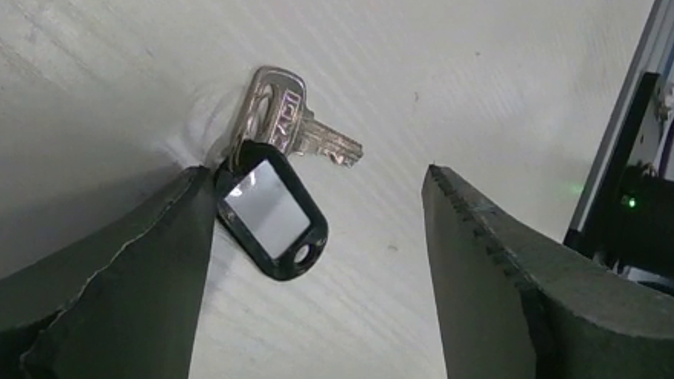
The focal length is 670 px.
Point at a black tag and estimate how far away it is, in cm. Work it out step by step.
Pixel: (271, 215)
Edge pixels: (231, 235), (303, 188)
Size in pixels = sqrt((303 - 231)^2 + (235 - 188)^2) = 86 px
Physical size ≈ 2.3 cm
Distance = focal length * physical size / size in pixels = 670 * 2.3 / 86 = 17.9 cm
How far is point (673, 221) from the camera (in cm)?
40.0
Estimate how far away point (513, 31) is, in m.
0.268
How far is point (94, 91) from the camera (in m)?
0.128
